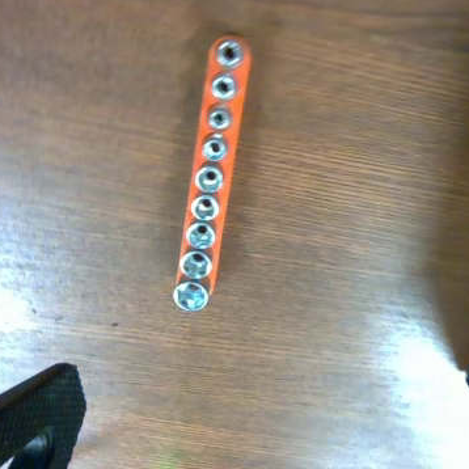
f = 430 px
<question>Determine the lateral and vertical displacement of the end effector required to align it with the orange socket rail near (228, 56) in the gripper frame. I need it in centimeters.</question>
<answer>Left by 2.3 centimetres and up by 6.1 centimetres.</answer>
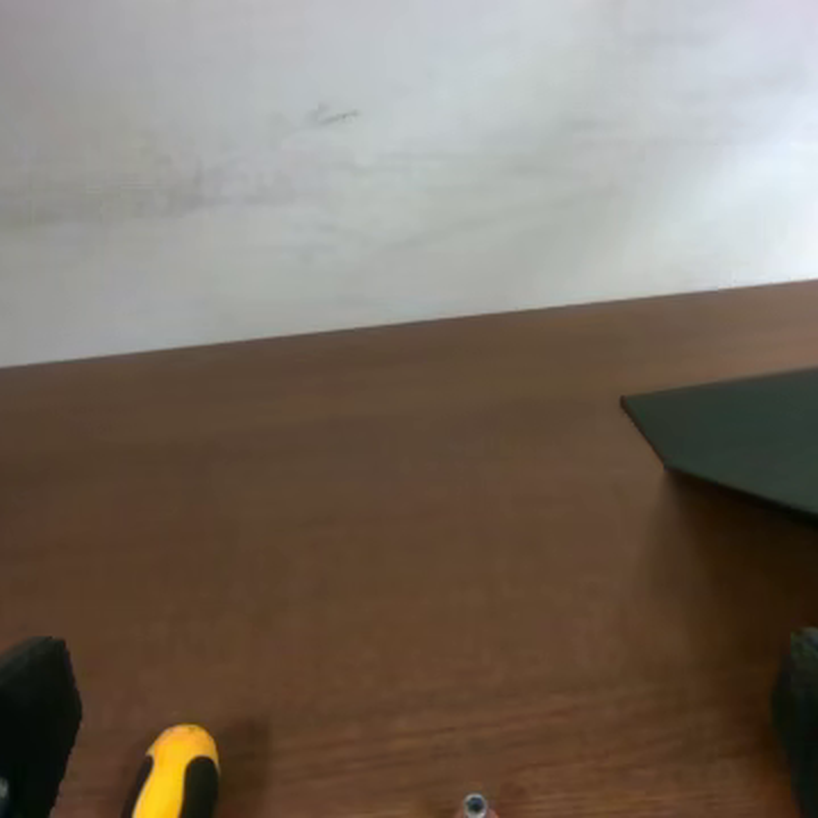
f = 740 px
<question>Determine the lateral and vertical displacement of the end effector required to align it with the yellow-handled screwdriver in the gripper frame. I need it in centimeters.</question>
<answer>Left by 8.1 centimetres and down by 14.1 centimetres.</answer>
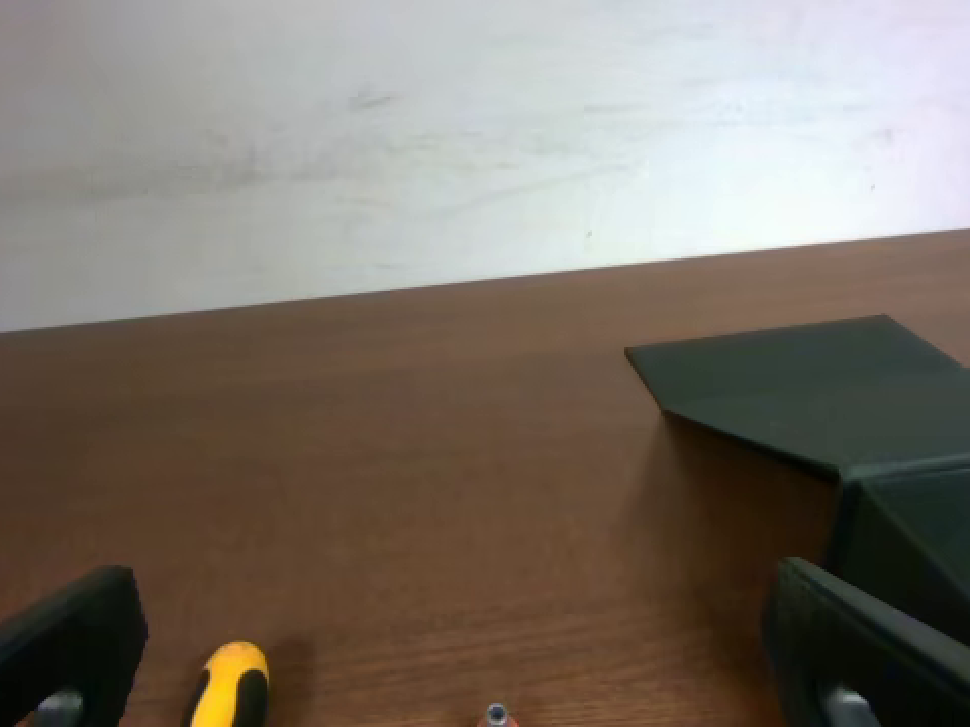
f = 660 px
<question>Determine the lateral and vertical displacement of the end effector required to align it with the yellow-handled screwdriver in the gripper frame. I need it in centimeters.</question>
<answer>Left by 8.1 centimetres and down by 14.0 centimetres.</answer>
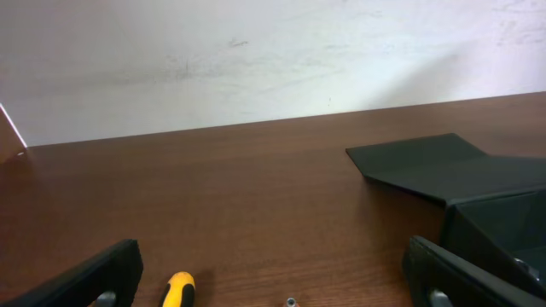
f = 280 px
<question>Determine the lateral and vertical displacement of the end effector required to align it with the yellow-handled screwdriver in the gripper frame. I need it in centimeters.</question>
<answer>Left by 8.3 centimetres and down by 14.3 centimetres.</answer>
